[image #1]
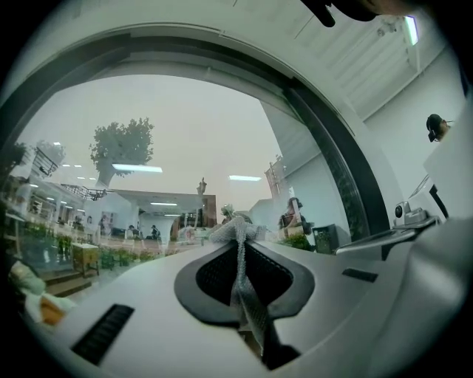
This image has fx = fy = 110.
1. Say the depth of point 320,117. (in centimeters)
about 64.3 cm
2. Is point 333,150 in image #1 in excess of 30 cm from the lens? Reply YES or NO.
YES
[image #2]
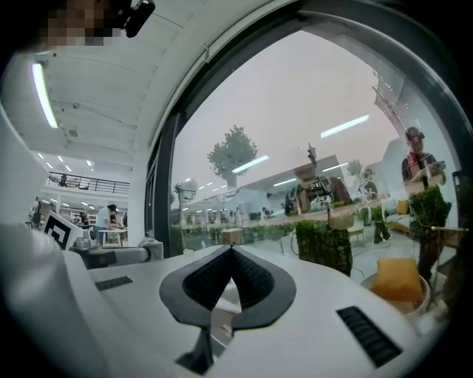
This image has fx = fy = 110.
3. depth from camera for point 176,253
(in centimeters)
about 82.0 cm
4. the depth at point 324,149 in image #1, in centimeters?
about 64.2 cm
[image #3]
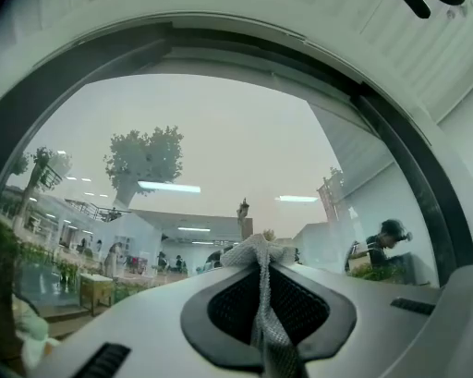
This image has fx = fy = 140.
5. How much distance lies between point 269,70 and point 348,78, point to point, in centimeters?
about 67.1 cm
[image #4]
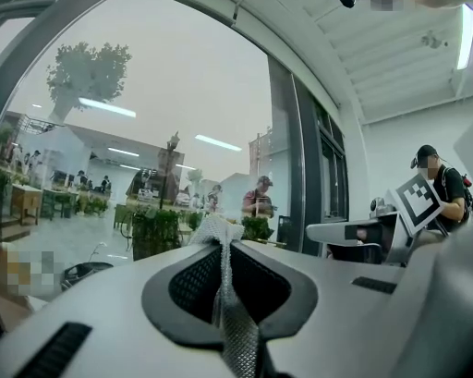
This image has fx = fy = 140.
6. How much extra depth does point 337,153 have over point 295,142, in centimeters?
about 32.8 cm
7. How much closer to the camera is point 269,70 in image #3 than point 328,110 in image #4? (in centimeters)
22.4 cm
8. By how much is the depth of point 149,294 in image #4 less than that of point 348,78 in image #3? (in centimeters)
70.8 cm
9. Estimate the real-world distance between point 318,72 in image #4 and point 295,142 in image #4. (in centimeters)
about 91.4 cm
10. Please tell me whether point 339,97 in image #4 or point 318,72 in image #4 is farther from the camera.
point 339,97 in image #4
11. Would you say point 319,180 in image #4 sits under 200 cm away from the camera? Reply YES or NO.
YES
